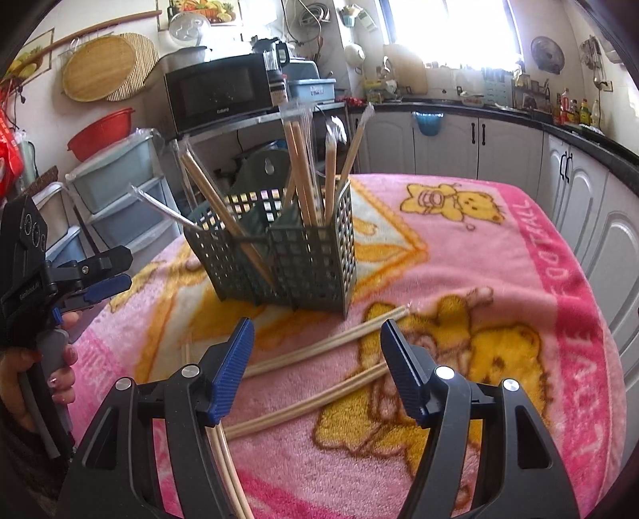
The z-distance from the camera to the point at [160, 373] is 0.22 meters.
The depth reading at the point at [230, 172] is 1.10 meters.
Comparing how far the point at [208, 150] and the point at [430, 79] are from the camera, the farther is the point at [430, 79].
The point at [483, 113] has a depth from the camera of 0.92 meters.
